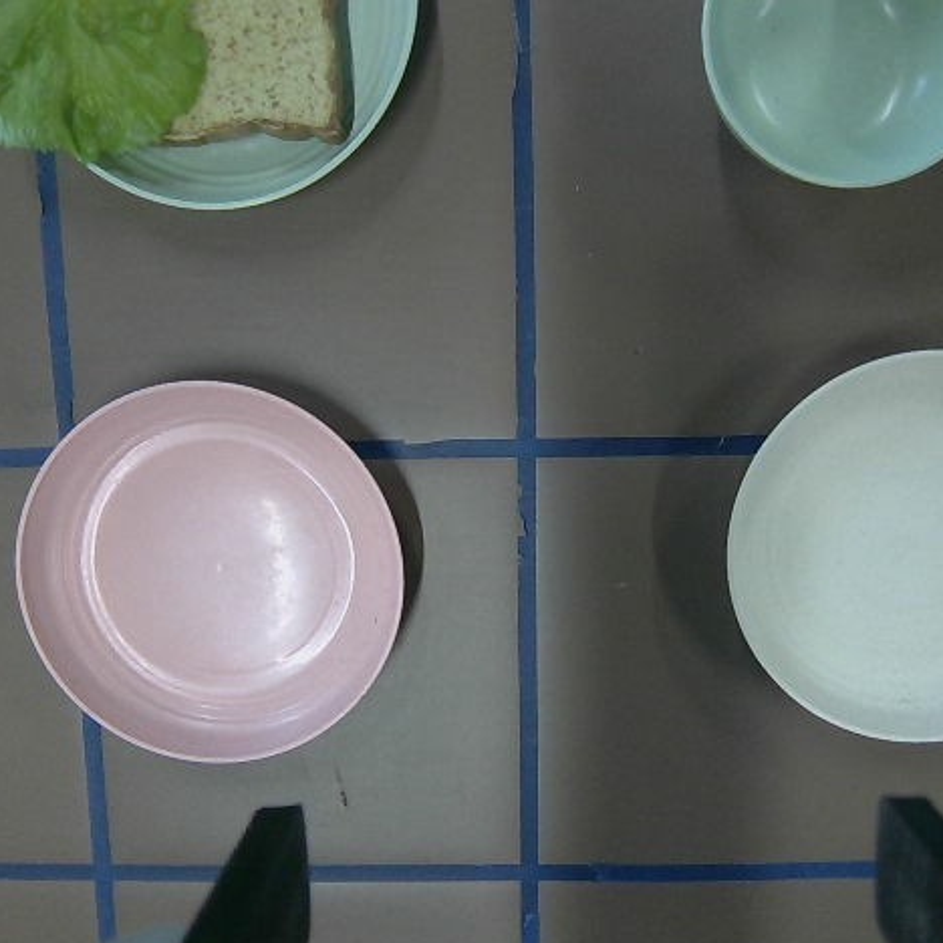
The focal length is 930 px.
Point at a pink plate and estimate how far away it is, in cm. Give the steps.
Pixel: (210, 573)
Opposite edges: (70, 433), (348, 711)
Apparent span = √((348 - 70)² + (711 - 433)²) = 393 px
True span ≈ 20.1 cm
Distance from the camera = focal length × true span / apparent span = 930 × 20.1 / 393 = 47.6 cm
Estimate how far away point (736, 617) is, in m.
0.500
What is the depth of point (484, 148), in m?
0.467
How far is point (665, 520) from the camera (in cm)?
49.3
